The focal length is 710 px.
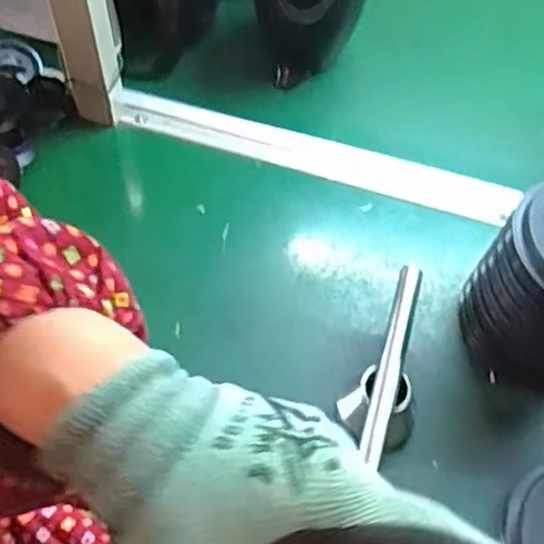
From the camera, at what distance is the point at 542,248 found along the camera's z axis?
1.697ft

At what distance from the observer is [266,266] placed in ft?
2.187

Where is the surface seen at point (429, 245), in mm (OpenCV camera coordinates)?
(150, -27, 673)

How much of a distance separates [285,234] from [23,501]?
1.342 ft

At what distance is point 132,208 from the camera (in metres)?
0.681

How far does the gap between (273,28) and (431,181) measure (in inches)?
9.32

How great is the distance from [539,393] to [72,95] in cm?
53.8

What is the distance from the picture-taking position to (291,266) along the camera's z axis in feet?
2.175

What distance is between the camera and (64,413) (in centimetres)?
25.0

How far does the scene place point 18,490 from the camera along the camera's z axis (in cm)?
30.1

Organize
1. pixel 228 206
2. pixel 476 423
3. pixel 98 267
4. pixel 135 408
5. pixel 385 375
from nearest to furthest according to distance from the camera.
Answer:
1. pixel 135 408
2. pixel 98 267
3. pixel 385 375
4. pixel 476 423
5. pixel 228 206

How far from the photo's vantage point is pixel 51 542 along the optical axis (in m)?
0.427

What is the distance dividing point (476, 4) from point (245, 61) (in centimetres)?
51.9

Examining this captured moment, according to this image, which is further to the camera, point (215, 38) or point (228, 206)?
point (215, 38)

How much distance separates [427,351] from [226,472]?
410mm

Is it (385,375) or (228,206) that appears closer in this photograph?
(385,375)

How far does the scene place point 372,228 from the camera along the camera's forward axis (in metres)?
0.679

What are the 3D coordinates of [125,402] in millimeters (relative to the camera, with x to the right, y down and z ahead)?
(-49, 43, 249)

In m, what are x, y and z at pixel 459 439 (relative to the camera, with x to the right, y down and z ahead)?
(0.152, 0.132, 0.593)

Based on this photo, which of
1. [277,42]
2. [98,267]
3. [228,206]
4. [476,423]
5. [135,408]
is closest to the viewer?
[135,408]

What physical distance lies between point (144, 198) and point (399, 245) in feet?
0.814

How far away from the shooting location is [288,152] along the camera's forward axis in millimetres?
740
